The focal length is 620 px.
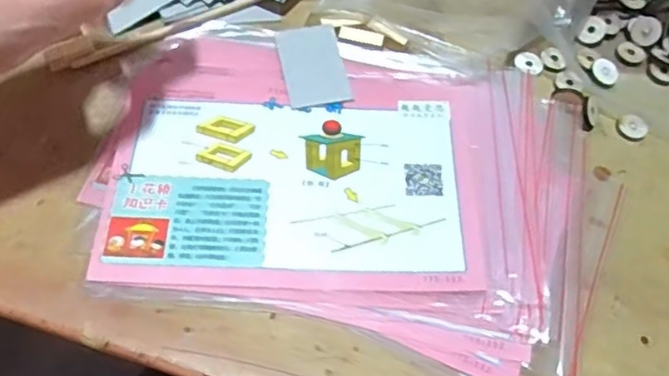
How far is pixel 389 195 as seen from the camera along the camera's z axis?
1.177 ft

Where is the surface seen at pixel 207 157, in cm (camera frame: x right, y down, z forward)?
(-7.5, -1.8, 36.6)

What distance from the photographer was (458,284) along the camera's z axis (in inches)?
12.97

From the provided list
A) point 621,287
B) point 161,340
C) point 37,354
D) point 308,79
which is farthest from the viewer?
point 37,354

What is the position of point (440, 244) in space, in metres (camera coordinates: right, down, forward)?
(0.058, 0.031, 0.341)

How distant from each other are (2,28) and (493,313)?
0.269m

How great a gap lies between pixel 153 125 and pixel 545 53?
0.860ft

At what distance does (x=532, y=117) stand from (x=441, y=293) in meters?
0.131

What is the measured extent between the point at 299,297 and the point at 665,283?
20.5 cm

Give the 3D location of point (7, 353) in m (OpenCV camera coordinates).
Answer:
(-0.544, 0.276, 1.035)

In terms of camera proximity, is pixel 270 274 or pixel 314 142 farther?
pixel 314 142

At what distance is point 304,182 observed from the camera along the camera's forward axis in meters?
0.360

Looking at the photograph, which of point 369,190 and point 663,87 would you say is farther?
point 663,87

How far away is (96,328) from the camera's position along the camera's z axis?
311 mm

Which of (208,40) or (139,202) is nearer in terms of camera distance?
(139,202)

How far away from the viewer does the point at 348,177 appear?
0.364 m

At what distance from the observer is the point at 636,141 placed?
395 mm

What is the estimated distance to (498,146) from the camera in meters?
0.374

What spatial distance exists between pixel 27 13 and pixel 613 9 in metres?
0.373

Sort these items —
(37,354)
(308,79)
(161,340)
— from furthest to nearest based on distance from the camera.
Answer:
(37,354) > (308,79) > (161,340)

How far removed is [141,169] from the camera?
0.359 m

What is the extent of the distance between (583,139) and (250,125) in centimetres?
20.7

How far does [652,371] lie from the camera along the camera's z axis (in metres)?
0.322
